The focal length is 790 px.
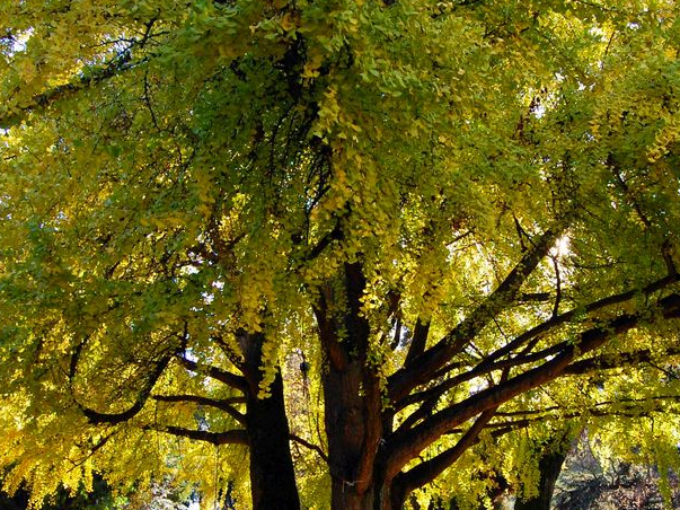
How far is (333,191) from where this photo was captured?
5099 mm

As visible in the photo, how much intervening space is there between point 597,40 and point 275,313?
3458mm

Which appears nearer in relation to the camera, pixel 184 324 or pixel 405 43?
pixel 405 43

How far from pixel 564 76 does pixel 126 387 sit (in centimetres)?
602

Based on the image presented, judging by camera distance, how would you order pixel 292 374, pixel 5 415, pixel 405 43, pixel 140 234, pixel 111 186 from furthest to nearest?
pixel 292 374 > pixel 5 415 > pixel 111 186 > pixel 140 234 > pixel 405 43

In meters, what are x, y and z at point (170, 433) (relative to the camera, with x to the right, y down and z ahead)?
(-2.81, 2.98, 13.40)

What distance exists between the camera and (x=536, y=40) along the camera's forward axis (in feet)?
20.3

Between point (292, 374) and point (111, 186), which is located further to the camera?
point (292, 374)

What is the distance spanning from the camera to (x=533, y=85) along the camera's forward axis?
6939mm

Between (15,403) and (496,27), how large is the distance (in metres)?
7.02

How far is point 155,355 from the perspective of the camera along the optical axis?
9.31m

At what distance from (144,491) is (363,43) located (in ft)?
59.8

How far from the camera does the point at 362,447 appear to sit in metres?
10.0

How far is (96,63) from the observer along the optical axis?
6.20m

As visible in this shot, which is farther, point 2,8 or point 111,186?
point 111,186

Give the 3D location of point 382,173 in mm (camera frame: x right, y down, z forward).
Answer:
(297, -562, 5472)

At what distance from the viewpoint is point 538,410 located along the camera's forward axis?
11.7 meters

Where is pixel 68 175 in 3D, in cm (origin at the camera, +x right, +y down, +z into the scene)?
(-205, -60, 616)

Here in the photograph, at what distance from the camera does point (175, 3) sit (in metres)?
4.60

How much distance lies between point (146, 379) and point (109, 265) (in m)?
3.64

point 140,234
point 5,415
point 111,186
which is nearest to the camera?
point 140,234

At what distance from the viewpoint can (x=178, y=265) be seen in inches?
313

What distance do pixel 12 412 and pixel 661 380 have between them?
9222 millimetres
